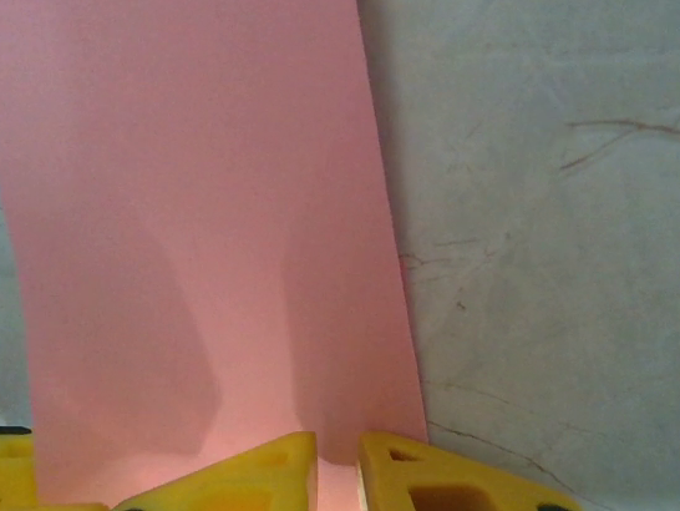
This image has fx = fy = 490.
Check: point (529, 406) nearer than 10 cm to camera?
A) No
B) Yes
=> B)
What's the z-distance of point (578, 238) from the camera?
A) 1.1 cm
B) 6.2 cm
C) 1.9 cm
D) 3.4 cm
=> B)
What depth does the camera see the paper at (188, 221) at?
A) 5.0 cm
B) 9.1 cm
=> B)
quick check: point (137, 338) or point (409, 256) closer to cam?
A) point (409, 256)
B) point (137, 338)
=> A)
